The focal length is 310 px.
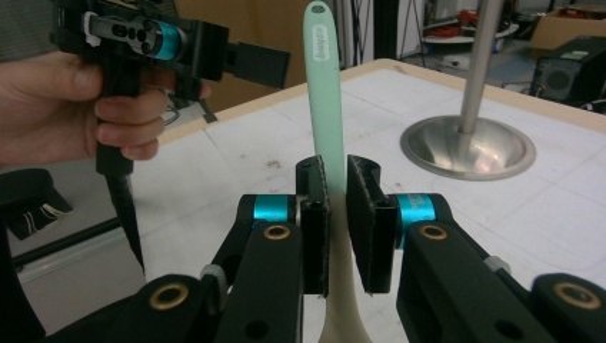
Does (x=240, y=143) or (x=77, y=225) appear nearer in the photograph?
(x=240, y=143)

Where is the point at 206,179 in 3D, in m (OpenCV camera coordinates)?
(-0.122, 0.011, 0.395)

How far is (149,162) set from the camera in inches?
17.90

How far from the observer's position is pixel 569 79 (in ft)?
4.526

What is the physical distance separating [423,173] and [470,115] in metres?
0.088

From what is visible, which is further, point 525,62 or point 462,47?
point 462,47

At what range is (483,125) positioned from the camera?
15.20 inches

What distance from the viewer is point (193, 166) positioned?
426mm

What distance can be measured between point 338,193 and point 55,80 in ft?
0.718

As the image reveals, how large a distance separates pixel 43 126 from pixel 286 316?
0.282 metres

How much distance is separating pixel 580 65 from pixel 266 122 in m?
1.556

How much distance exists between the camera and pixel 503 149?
1.141 ft

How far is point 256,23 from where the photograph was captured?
169.2 centimetres

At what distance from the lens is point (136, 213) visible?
35.6 centimetres

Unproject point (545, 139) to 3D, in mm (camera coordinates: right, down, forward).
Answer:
(289, -38, 367)

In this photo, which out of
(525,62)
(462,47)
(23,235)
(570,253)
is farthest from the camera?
(462,47)

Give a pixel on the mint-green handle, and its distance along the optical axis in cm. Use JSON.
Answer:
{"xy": [323, 86], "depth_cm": 10.5}

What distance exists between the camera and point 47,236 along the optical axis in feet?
4.350
